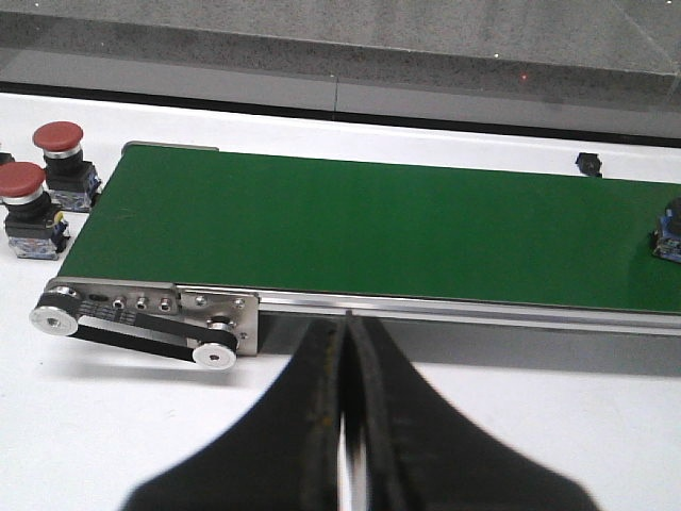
[INFO] the surface at (377, 418) range from camera: 2.9 in
[INFO] 3D dist the surface at (305, 323) to the surface at (377, 418): 13.4 in
[INFO] the surface at (110, 397) depth (from camera): 13.7 in
[INFO] the surface at (411, 341) camera depth: 15.9 in
[INFO] the surface at (346, 430) depth (from camera): 4.3 in
[INFO] the surface at (411, 341) distance from the surface at (346, 430): 11.9 in
